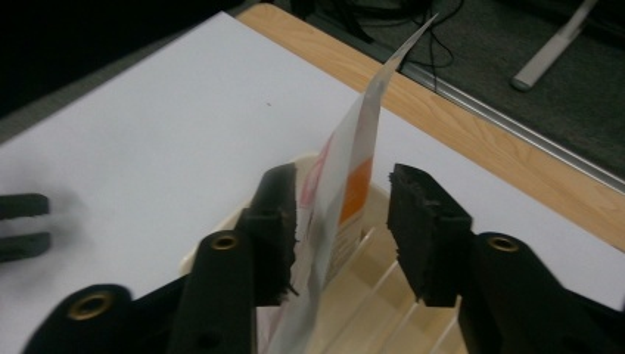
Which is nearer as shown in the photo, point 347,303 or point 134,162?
point 347,303

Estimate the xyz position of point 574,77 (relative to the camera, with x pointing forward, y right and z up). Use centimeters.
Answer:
(132.9, 109.6, 41.5)

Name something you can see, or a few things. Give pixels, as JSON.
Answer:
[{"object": "thin white-and-orange packet", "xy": [347, 183]}]

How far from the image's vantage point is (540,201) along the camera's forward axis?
32.6 centimetres

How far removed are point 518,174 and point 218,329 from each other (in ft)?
1.24

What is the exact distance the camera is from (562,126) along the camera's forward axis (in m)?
1.21

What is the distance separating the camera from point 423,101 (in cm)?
39.6

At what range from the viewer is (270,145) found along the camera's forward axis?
0.35m

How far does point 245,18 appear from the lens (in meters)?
0.50

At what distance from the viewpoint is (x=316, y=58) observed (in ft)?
1.47

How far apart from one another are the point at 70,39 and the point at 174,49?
3.069ft

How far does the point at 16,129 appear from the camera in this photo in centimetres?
117.5

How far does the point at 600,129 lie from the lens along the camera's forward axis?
3.915 feet

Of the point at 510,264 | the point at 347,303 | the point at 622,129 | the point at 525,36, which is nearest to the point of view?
the point at 510,264

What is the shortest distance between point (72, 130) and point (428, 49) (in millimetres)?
1435

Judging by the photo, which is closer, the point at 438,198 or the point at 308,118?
the point at 438,198

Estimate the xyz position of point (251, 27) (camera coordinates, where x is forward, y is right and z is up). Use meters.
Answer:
(0.489, -0.093, 0.228)

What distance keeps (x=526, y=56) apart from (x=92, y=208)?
1.68 meters
